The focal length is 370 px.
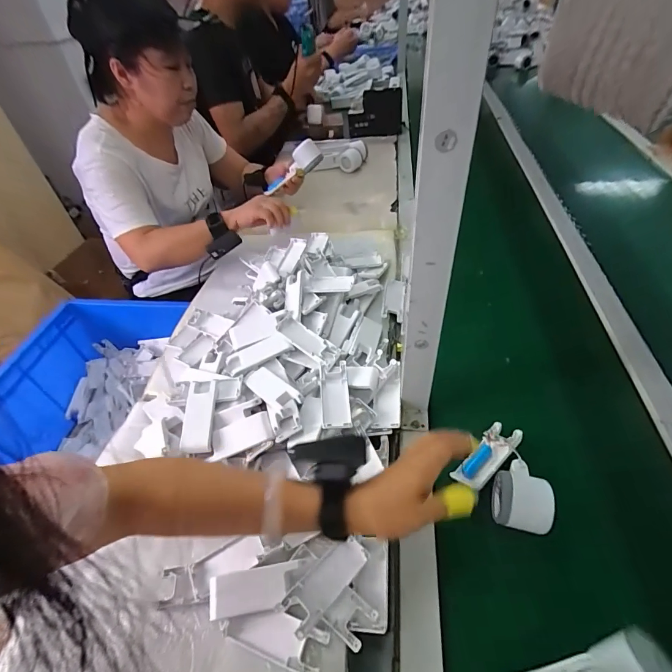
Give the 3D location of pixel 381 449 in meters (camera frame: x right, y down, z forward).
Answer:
(0.061, 0.151, 0.496)

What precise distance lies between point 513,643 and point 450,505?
16.6cm

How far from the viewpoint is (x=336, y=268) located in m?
0.722

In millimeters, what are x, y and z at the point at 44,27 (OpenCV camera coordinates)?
(-595, -630, 764)

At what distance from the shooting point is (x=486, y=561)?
1.341ft

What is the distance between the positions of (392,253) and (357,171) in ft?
1.508

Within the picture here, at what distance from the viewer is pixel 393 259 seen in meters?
0.765

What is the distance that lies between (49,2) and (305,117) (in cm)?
82.7

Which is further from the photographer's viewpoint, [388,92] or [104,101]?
[388,92]

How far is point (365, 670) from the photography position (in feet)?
1.172

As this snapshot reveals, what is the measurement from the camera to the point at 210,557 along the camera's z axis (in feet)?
1.389

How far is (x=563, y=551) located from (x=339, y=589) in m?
0.239

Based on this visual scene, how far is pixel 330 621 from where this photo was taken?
14.86 inches

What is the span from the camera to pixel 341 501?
322mm

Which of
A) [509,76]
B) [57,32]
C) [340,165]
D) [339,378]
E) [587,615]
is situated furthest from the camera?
[509,76]

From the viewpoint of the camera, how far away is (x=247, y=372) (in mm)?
558

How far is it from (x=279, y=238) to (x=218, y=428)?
53.7 centimetres

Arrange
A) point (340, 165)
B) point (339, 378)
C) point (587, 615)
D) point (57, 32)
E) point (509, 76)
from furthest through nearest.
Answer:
point (509, 76) → point (340, 165) → point (57, 32) → point (339, 378) → point (587, 615)

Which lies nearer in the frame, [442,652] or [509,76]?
[442,652]

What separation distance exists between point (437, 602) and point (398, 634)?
5.2cm

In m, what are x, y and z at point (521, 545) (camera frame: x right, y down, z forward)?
(0.203, 0.229, 0.410)

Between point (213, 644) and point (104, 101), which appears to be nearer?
point (213, 644)

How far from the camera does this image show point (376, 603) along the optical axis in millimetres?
385
